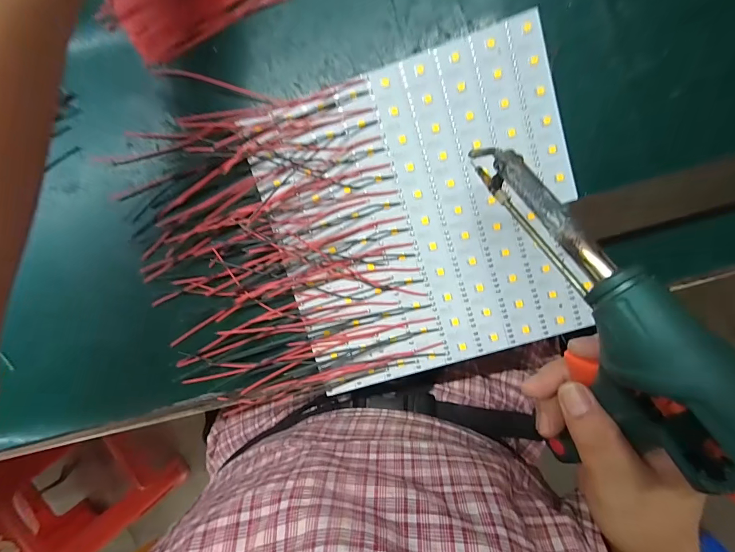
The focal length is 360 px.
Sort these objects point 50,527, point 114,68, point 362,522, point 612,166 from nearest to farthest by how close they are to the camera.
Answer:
point 362,522
point 612,166
point 114,68
point 50,527

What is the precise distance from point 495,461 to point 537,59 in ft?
0.852

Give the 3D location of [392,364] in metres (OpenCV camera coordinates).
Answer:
(0.019, 0.068, 0.274)

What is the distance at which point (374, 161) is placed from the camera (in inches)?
10.28

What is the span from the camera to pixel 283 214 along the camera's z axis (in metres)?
0.272

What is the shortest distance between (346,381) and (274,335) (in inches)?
2.63

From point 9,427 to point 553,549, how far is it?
16.57 inches

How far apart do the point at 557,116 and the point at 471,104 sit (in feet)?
0.189

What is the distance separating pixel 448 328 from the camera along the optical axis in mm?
266

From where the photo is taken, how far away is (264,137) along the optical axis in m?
0.264

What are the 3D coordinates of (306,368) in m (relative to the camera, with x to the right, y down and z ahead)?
(-0.048, 0.073, 0.281)

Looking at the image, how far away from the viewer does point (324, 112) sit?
0.262 meters

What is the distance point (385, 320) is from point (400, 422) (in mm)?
87

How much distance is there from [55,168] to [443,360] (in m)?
0.334

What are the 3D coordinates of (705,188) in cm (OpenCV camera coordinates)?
(21.3, -5.5, 22.4)

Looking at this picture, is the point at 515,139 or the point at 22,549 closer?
the point at 515,139

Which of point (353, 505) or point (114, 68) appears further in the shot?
point (114, 68)

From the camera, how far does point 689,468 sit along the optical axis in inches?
5.25

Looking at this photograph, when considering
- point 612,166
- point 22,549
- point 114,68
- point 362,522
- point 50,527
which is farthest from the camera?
point 50,527

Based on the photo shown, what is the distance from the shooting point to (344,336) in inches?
10.93

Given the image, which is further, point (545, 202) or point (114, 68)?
point (114, 68)

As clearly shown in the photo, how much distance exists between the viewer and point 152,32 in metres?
0.266

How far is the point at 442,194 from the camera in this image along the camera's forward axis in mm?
259
